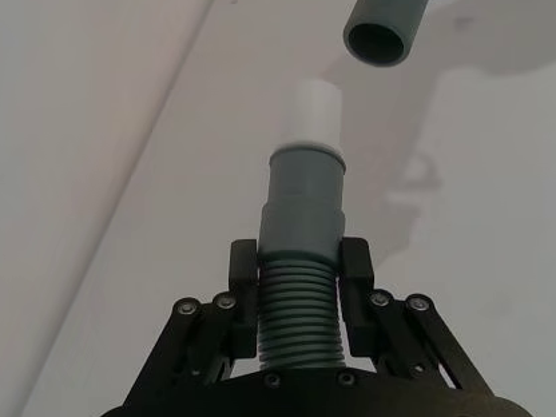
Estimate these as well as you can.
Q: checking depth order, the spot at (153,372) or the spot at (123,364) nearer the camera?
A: The spot at (153,372)
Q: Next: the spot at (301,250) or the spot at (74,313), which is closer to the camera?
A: The spot at (301,250)
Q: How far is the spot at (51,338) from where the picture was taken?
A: 357 mm
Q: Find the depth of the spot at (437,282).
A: 279 mm
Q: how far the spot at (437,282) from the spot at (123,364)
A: 194 mm
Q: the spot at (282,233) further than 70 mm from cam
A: Yep
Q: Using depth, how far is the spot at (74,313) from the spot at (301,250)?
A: 267 mm
